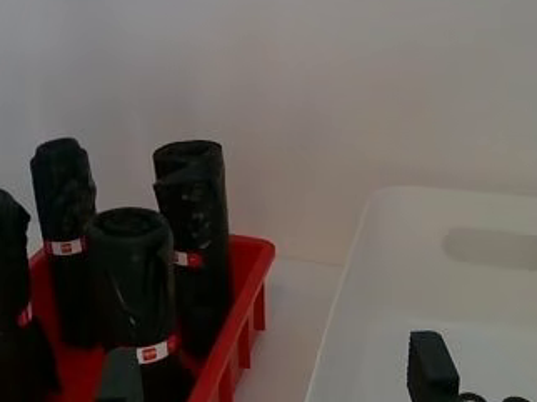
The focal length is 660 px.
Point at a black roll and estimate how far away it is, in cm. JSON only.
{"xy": [189, 167], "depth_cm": 42.5}
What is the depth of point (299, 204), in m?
0.603
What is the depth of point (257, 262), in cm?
49.0
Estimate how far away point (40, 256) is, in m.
0.494
